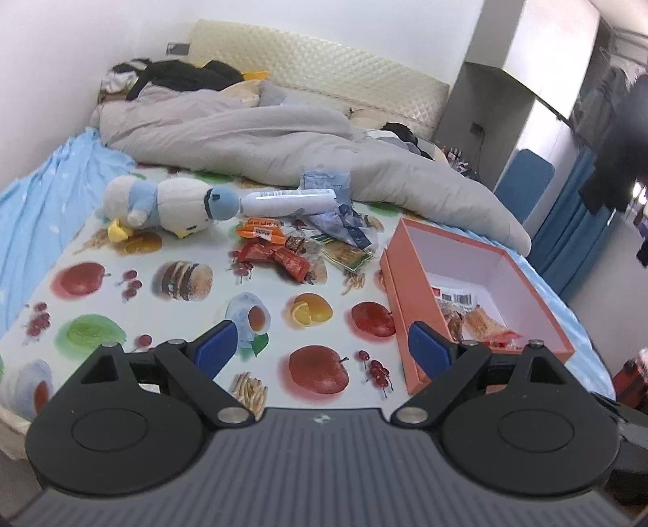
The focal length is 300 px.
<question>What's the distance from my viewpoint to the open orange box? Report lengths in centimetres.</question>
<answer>About 55.2 cm from the camera.</answer>
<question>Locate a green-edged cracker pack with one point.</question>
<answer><346, 253></answer>
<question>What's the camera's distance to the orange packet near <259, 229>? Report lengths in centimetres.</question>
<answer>The camera is 57.7 cm from the orange packet near <259, 229>.</answer>
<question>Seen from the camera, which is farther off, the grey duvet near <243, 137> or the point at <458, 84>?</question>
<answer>It would be the point at <458, 84>.</answer>
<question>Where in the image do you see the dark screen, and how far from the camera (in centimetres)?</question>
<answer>I can't tell, because I don't see any dark screen.</answer>
